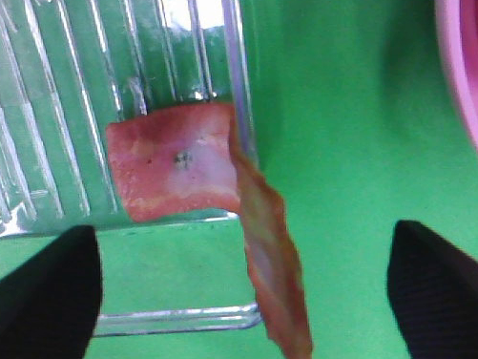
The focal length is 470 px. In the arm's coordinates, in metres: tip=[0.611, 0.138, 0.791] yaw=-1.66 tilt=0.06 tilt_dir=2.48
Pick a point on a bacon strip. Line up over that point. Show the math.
Bacon strip: pixel (179, 164)
Spot straight below the gripper: (246, 154)
Gap right in the picture ≈ -0.025 m
Gap up in the picture ≈ -0.003 m
Picture right, in the arm's axes = (cos(yaw), sin(yaw)) = (cos(-1.66), sin(-1.66)) = (-0.089, -0.996)
Picture up, in the arm's axes = (-sin(yaw), cos(yaw)) = (0.996, -0.089)
Move = gap right · picture right + gap up · picture up = -0.025 · (-0.089, -0.996) + (-0.003) · (0.996, -0.089) = (-0.001, 0.025) m
Target = tip + move = (0.611, 0.138) + (-0.001, 0.025) = (0.610, 0.163) m
Distance to move = √((-0.001)² + 0.025²) = 0.025 m
Lined up to begin with (within 0.02 m)? 0.025 ≥ 0.02, so no
